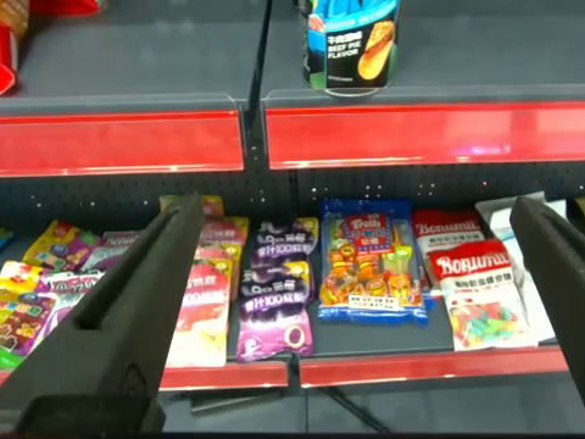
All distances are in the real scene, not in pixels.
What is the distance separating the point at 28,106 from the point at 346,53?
213 mm

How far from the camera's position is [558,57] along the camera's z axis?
281mm

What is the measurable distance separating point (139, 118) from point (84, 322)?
0.720 ft

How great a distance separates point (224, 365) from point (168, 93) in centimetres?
40.7

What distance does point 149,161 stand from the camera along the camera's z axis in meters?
0.283

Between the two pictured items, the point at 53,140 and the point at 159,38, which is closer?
the point at 53,140

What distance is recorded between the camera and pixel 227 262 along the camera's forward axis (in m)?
0.644

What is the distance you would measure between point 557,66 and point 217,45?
0.851 ft

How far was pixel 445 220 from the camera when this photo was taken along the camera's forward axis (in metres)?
0.700

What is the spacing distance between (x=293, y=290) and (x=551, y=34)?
18.02 inches

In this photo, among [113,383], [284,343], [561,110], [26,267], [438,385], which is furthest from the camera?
[438,385]

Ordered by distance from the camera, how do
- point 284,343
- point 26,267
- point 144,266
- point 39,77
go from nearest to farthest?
point 144,266
point 39,77
point 284,343
point 26,267

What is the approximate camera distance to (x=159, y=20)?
1.238ft

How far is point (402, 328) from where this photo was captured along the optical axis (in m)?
0.571

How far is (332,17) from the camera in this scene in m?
0.235

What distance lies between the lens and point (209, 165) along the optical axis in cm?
28.0

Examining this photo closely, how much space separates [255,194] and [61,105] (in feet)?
1.479

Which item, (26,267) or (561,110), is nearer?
(561,110)

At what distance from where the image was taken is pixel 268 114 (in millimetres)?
265

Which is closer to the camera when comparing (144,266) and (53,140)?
(144,266)

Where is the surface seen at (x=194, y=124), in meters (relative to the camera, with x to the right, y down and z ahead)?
(-0.065, -0.062, 0.273)

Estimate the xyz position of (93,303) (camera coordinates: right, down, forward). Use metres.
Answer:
(-0.041, 0.017, 0.085)

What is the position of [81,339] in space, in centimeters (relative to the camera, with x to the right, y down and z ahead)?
(-3.9, 2.3, 7.8)
